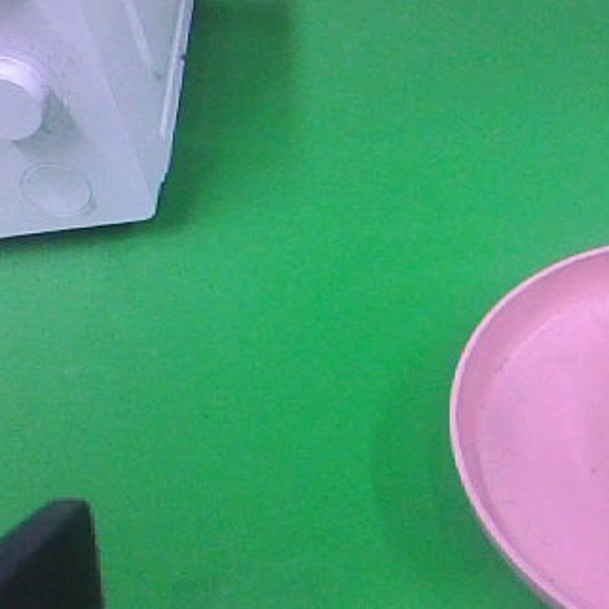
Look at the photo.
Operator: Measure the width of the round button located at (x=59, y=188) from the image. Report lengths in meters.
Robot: roughly 0.034 m
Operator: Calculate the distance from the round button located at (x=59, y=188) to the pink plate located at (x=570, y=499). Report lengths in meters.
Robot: roughly 0.303 m
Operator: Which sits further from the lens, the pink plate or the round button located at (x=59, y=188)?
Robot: the round button
